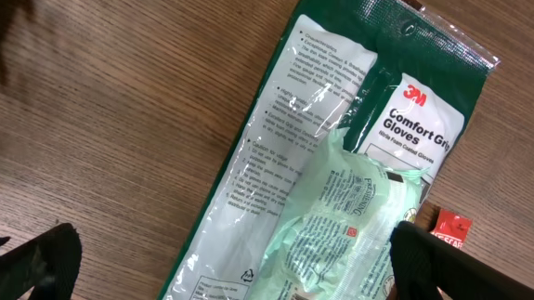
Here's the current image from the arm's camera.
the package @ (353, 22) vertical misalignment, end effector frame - up: 0.053 meters
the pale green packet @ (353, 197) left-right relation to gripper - right
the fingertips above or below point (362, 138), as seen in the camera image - below
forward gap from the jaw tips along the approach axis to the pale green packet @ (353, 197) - 0.051 meters
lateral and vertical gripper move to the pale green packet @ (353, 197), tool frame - right: 0.058 meters; down: 0.023 meters
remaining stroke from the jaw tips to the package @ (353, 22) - 0.120 meters
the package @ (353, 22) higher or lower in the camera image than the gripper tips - higher
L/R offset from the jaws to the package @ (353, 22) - right: 0.070 meters
